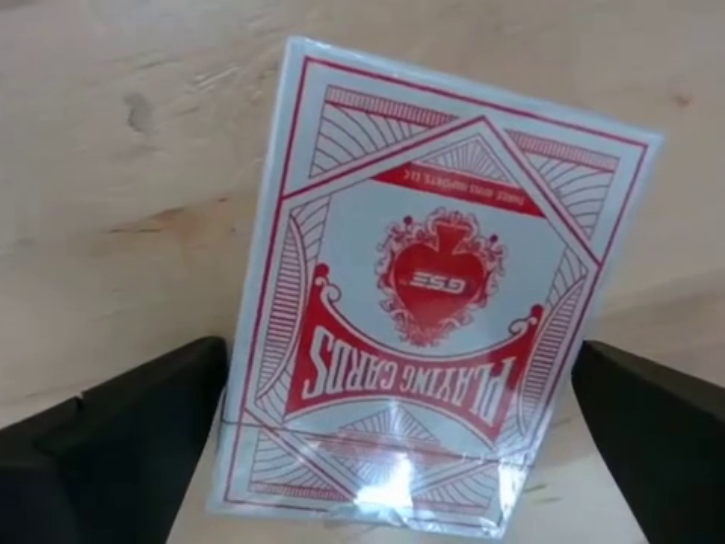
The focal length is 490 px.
Prompt: Tell me how far into the scene the spot at (289, 327) sits, measured from the camera. (in mm) Roughly is fine.
Response: About 100 mm.

Prompt: What is the distance between the camera and the spot at (33, 470) (mm)? Roughly is fine.
Response: About 54 mm.

Prompt: dist the spot at (707, 209) to the spot at (289, 327) (mm)? Roughly is fine.
Response: About 94 mm.

Prompt: From the camera's point of view, is the spot at (425, 129) or the spot at (556, 519) farther away?
Response: The spot at (556, 519).

